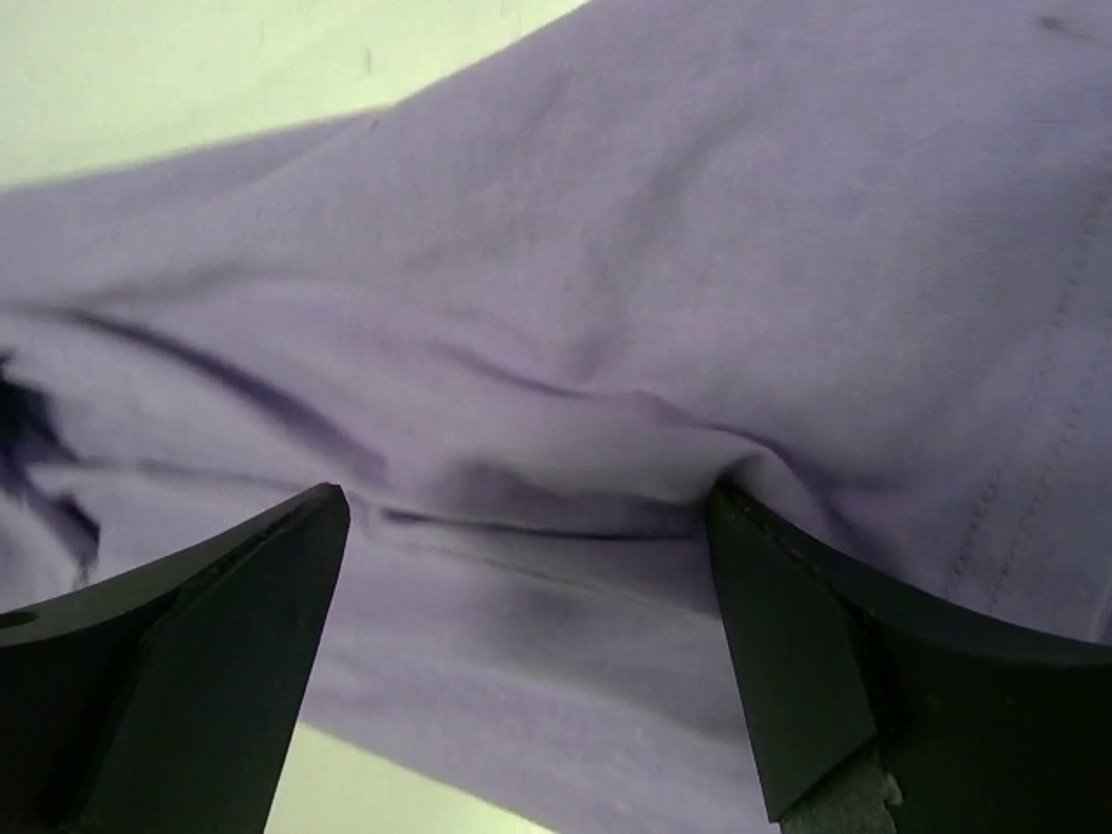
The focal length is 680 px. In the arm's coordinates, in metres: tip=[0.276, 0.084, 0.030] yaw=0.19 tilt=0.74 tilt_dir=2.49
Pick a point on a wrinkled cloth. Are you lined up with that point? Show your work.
Wrinkled cloth: pixel (777, 247)
Going straight down, the gripper lands at: (571, 473)
Gap right in the image: about 0.041 m
Gap up in the image: about 0.054 m
Image right, in the arm's axes = (cos(yaw), sin(yaw)) = (cos(0.19), sin(0.19)) = (0.982, 0.189)
Image up, in the arm's axes = (-sin(yaw), cos(yaw)) = (-0.189, 0.982)
Move = gap right * image right + gap up * image up = 0.041 * (0.982, 0.189) + 0.054 * (-0.189, 0.982) = (0.030, 0.061) m
New position = tip + move = (0.276, 0.084) + (0.030, 0.061) = (0.306, 0.145) m
Distance to move = sqrt(0.030^2 + 0.061^2) = 0.068 m
Lined up (within 0.02 m)? 0.068 >= 0.02, so no
